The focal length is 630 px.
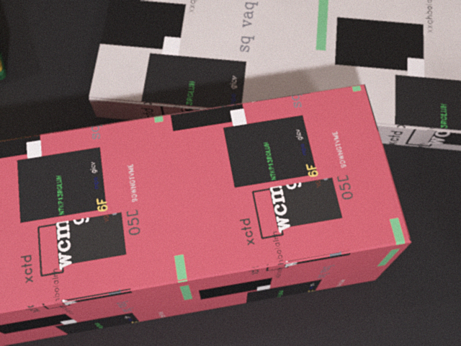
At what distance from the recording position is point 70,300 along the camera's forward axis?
0.242m

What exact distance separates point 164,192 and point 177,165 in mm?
13

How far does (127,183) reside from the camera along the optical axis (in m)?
0.260

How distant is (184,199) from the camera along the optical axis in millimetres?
257

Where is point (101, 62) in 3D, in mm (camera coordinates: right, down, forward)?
(-69, -59, 338)

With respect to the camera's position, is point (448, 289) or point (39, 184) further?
point (448, 289)

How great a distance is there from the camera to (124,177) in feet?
0.856

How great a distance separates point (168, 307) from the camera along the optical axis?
287 mm

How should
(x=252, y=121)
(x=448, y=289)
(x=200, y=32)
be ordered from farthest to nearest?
1. (x=200, y=32)
2. (x=448, y=289)
3. (x=252, y=121)

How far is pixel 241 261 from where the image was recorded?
0.812 ft

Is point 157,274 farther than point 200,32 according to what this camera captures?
No

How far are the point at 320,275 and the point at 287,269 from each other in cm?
2.9

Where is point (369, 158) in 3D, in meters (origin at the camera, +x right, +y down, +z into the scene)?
(0.058, -0.006, 0.264)

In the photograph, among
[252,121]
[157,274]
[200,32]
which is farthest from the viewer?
[200,32]

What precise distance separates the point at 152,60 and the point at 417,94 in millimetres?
142

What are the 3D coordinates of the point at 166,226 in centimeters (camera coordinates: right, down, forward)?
(-2.6, 2.2, 25.3)

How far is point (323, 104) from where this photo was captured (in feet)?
0.898

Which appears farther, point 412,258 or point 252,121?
point 412,258

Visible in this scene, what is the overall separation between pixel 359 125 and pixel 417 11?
0.117 metres

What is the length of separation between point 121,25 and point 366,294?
0.194 meters

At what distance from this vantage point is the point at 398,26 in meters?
0.347

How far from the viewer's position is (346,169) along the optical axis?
0.262 metres

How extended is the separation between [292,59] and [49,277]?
17.3 centimetres
